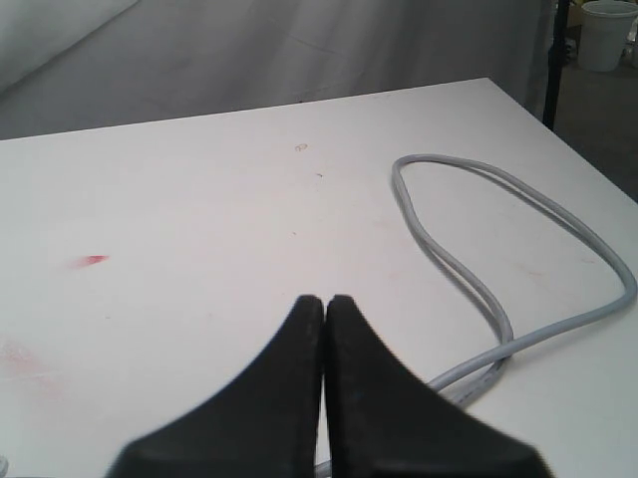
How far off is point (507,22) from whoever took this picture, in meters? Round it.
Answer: 1.01 m
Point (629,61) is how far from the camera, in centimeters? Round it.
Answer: 260 cm
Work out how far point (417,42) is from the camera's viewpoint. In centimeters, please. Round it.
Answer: 99 cm
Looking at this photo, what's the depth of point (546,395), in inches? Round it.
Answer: 11 in
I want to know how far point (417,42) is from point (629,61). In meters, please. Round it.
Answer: 2.20 m
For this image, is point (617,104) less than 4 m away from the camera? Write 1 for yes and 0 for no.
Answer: 1
